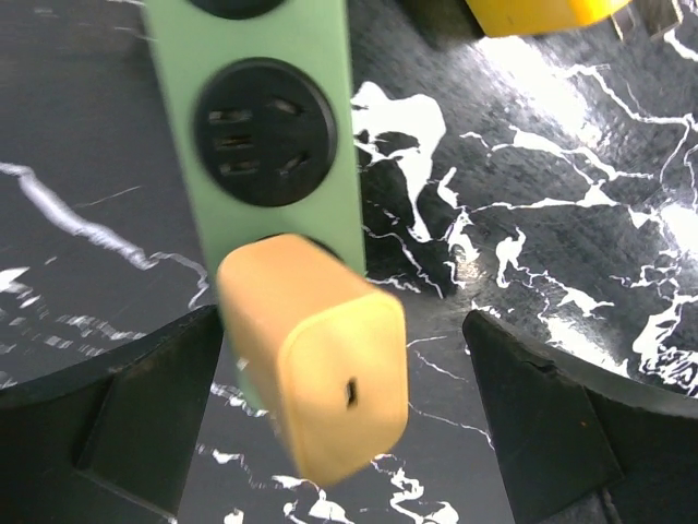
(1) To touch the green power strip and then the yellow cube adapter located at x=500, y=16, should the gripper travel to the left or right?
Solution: Right
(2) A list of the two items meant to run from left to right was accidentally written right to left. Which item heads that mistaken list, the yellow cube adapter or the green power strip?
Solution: The yellow cube adapter
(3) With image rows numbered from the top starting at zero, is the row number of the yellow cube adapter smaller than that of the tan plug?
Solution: Yes
